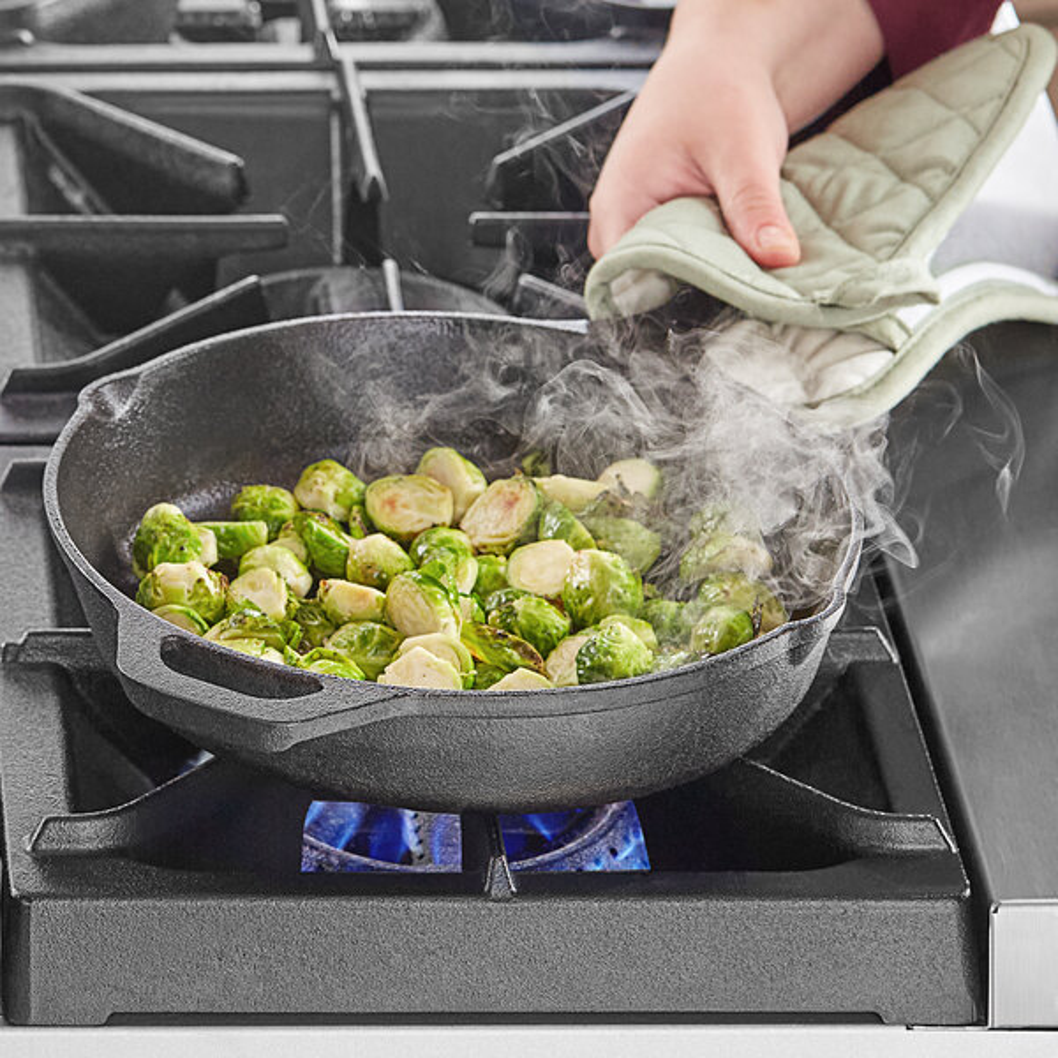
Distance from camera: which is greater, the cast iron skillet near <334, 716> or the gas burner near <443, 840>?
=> The gas burner is the more distant one.
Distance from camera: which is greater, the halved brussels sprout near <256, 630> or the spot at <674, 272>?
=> The spot at <674, 272> is the more distant one.
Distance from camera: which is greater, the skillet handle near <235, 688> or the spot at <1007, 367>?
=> The spot at <1007, 367> is the more distant one.
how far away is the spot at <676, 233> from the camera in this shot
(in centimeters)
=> The depth is 105.7 cm.
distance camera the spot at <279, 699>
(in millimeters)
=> 769 mm, roughly.
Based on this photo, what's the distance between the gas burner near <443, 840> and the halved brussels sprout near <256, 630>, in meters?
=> It's about 0.113 m.
